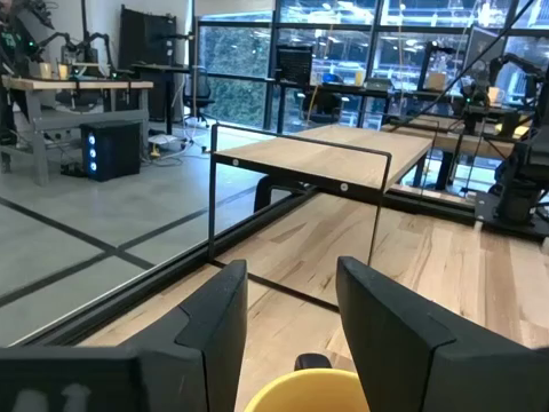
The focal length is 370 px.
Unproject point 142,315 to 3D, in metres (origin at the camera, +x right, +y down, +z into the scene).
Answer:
(-0.134, 0.111, 0.367)

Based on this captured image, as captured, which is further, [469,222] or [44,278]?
[44,278]

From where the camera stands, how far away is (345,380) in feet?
0.617

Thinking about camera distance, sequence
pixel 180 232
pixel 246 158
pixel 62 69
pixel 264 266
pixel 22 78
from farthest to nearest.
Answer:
1. pixel 62 69
2. pixel 22 78
3. pixel 180 232
4. pixel 264 266
5. pixel 246 158

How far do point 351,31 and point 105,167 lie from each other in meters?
2.636

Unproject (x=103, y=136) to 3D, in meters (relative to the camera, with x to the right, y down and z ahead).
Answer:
(-1.393, -0.562, 2.944)

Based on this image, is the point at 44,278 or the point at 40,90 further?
the point at 40,90

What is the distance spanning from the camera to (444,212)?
72.6 centimetres

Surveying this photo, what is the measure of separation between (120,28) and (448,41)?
3.089 meters

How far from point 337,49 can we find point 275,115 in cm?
91.2

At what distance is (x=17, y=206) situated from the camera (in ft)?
8.064

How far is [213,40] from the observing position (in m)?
4.207

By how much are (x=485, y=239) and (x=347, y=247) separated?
26.8 cm

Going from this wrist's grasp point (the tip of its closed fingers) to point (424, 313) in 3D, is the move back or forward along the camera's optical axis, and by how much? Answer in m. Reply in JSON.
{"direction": "back", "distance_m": 0.038}

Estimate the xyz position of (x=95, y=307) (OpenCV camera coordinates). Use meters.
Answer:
(-0.174, 0.098, 0.348)

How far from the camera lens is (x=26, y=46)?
2714 mm

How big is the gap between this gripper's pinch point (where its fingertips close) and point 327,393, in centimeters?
11.1

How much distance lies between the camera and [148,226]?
237.6cm

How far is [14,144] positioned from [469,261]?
3482 mm

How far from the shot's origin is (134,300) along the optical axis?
14.98 inches

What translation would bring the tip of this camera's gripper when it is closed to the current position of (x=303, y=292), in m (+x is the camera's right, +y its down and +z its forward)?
(0.029, 0.082, 0.329)

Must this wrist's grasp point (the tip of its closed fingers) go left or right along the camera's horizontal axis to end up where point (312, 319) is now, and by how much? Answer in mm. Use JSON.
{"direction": "right", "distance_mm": 35}

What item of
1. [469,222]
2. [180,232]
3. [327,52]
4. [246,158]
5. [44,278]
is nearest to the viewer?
[246,158]

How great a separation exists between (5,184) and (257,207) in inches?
114.38

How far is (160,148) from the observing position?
3848mm

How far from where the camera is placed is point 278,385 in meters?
0.174

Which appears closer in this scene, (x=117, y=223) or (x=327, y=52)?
(x=117, y=223)
